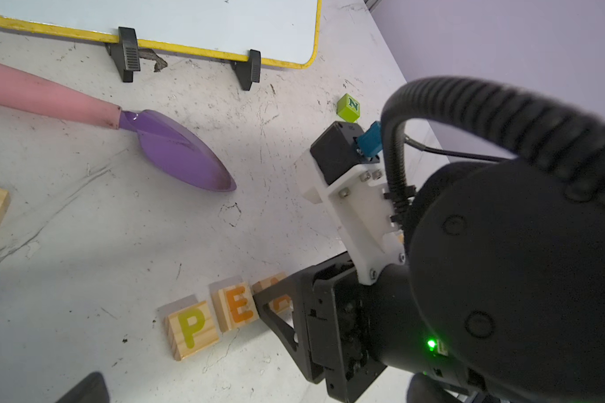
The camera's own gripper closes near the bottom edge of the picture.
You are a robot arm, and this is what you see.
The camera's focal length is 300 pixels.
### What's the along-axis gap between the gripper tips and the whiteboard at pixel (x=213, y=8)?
Moving straight along its axis, the tool tip reaches the level of the whiteboard at pixel (x=213, y=8) after 29.3 centimeters.

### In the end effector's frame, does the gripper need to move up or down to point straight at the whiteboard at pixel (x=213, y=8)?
In the gripper's own frame, the vertical direction toward the whiteboard at pixel (x=213, y=8) is up.

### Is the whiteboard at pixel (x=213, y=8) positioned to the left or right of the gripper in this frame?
To bring the tool in line with the whiteboard at pixel (x=213, y=8), nudge it left.

